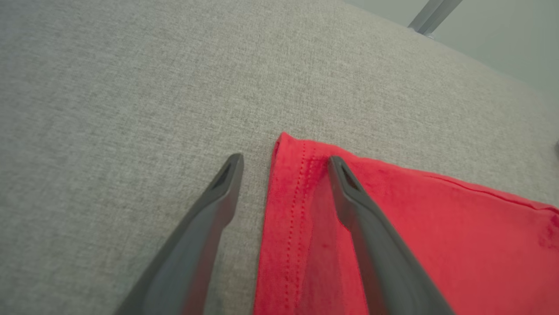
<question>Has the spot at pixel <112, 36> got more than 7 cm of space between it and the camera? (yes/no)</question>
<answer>Yes</answer>
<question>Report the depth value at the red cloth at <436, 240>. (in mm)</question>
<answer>About 112 mm.</answer>
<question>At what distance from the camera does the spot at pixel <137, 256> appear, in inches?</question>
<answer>Around 3.1 in.</answer>
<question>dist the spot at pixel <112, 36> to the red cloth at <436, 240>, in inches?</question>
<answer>Around 8.5 in, point to point.</answer>
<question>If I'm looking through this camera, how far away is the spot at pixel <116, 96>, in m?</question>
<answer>Estimated at 0.102 m.</answer>
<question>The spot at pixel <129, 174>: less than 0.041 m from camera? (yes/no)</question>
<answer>No</answer>
